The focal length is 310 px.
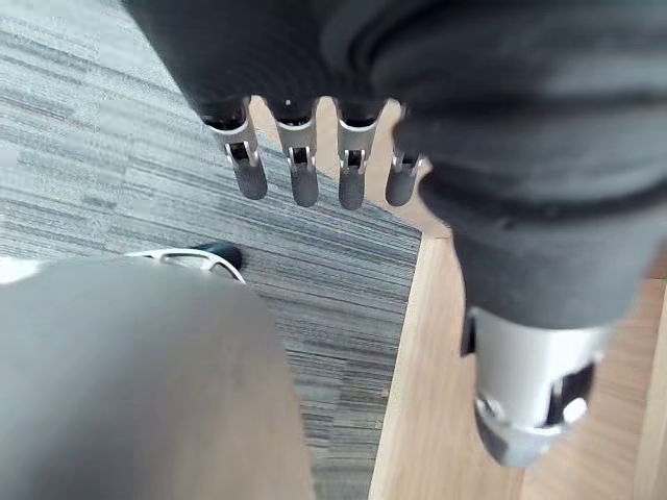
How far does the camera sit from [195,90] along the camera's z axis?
0.072 m

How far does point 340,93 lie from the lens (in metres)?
0.062

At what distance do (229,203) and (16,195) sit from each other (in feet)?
1.034

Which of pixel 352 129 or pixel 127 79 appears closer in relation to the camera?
pixel 352 129

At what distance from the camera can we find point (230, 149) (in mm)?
128

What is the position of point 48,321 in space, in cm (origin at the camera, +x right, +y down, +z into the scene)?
(-10.3, 2.2, 11.0)

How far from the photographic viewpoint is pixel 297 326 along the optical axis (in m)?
0.636

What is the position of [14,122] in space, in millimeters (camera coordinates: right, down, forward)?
(-514, -213, 486)

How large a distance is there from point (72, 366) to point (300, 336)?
1.813 ft

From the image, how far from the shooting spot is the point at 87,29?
519 millimetres

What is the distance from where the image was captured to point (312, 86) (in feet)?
0.202

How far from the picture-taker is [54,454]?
8.3 centimetres

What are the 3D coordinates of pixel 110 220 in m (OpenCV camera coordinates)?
(-0.388, -0.064, 0.530)

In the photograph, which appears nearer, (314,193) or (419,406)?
(314,193)

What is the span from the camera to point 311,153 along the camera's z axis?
0.511ft

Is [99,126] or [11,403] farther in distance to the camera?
[99,126]

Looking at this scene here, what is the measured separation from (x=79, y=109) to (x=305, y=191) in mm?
565

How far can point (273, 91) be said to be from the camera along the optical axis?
2.60 inches

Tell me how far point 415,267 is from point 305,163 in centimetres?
60.3

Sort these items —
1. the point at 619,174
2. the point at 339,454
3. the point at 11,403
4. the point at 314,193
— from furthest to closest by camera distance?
the point at 339,454 → the point at 314,193 → the point at 11,403 → the point at 619,174

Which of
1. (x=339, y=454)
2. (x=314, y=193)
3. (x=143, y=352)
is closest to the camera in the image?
(x=143, y=352)

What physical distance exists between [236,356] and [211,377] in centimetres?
1.9

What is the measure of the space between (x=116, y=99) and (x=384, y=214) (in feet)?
1.743
